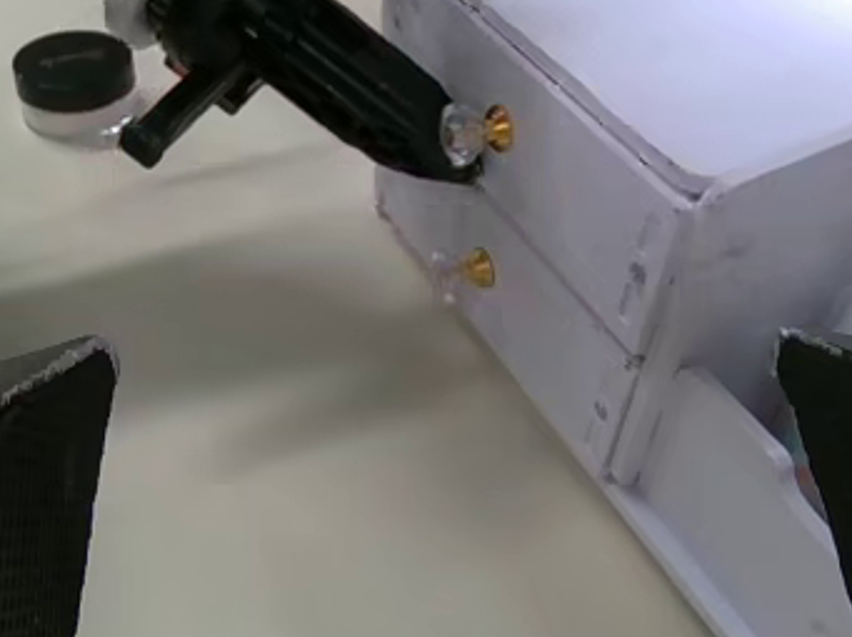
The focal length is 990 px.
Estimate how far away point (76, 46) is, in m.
0.435
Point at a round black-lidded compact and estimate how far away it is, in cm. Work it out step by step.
Position in the image: (71, 86)
Edges: (77, 147), (90, 32)
Size in pixels = sqrt((90 - 77)^2 + (147 - 32)^2) = 116 px
Physical size: about 5.3 cm
Depth = focal length * physical size / size in pixels = 990 * 5.3 / 116 = 45.2 cm
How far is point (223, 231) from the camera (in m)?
0.384
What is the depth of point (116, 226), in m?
0.384
